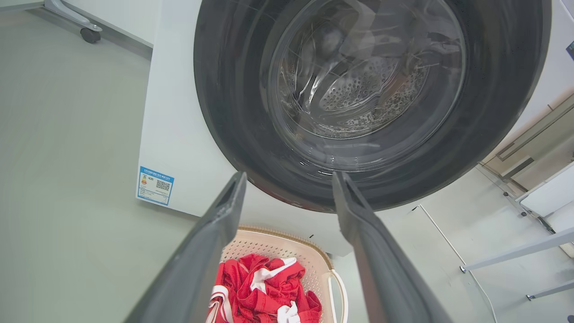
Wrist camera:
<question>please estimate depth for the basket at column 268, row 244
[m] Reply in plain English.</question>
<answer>About 0.503 m.</answer>
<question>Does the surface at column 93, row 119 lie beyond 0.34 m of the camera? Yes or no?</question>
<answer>Yes.</answer>
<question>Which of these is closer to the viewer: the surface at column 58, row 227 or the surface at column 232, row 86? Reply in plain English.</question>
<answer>Pretty sure it's the surface at column 232, row 86.</answer>
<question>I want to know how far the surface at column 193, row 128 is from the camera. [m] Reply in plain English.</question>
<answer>About 0.373 m.</answer>
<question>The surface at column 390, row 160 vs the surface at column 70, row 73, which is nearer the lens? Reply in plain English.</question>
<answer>The surface at column 390, row 160 is nearer the lens.</answer>
